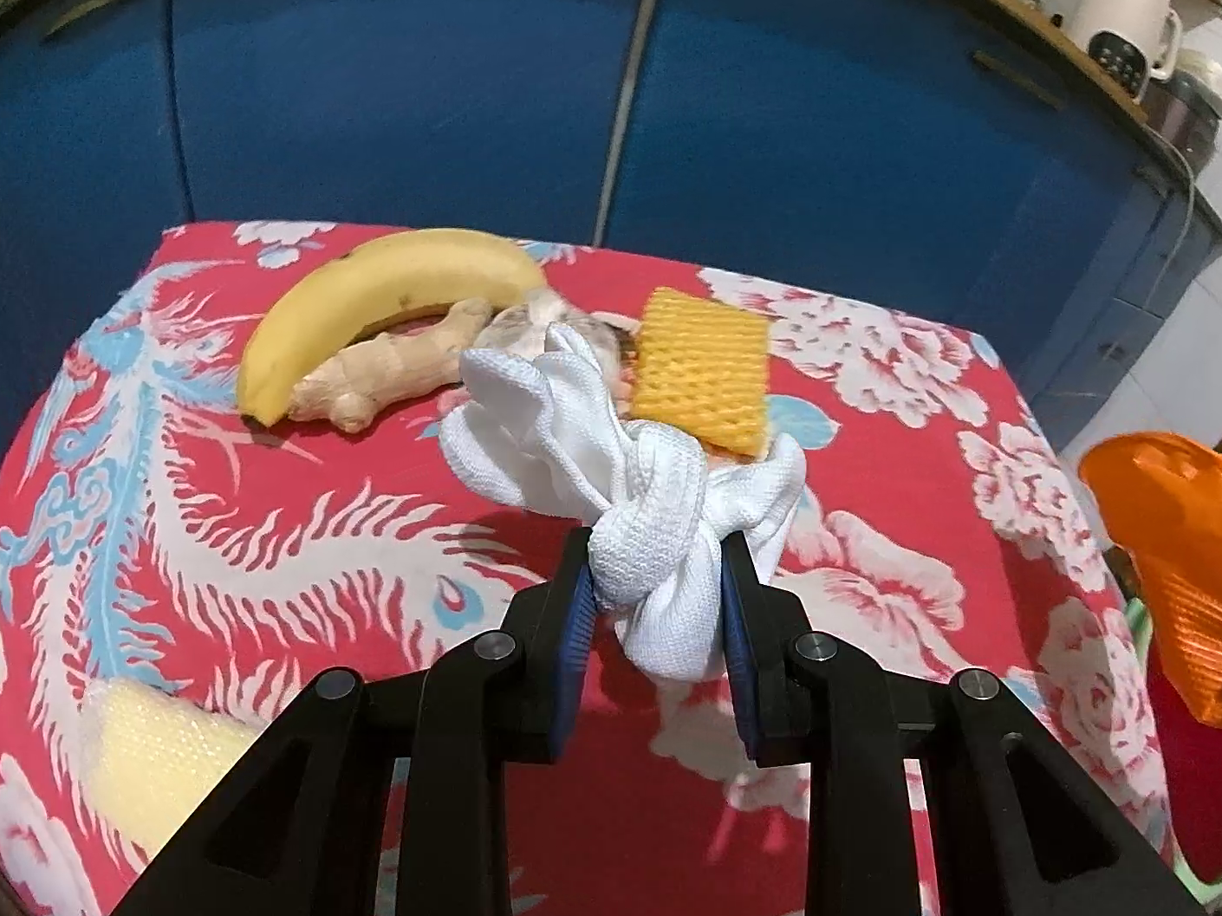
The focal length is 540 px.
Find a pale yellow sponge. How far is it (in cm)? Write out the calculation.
Position in the image: (699, 354)
Endpoints: (637, 352), (766, 389)
Apparent size = √((766 − 637)² + (389 − 352)²) = 134 px
Actual size ≈ 5.3 cm
Depth = focal length × actual size ÷ apparent size = 540 × 5.3 ÷ 134 = 21.4 cm
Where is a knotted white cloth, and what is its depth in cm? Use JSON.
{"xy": [541, 440], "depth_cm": 10.3}
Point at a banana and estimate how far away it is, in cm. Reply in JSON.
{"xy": [401, 276], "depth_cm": 19.9}
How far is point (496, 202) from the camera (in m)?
0.399
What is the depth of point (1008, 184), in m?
0.472
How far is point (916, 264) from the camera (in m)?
0.540
